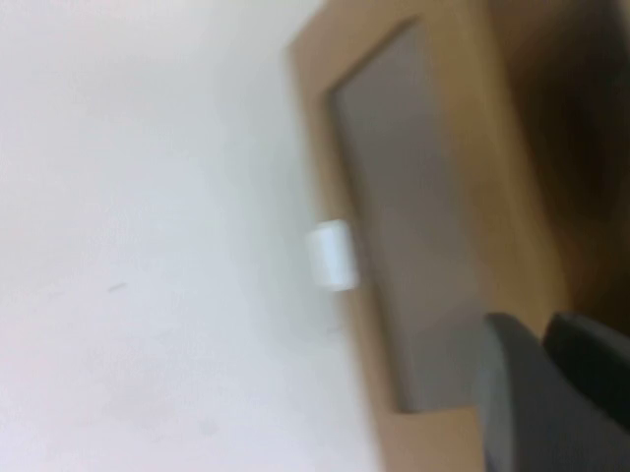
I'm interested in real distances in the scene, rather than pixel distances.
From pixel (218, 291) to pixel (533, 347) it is 38.8cm.
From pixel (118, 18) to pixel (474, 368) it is 40.8cm.
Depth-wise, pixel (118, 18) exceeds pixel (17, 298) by 11.0cm.
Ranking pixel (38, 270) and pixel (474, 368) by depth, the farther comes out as pixel (38, 270).
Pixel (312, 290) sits 52.4cm from the camera.
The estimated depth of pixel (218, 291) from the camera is 46.9cm.
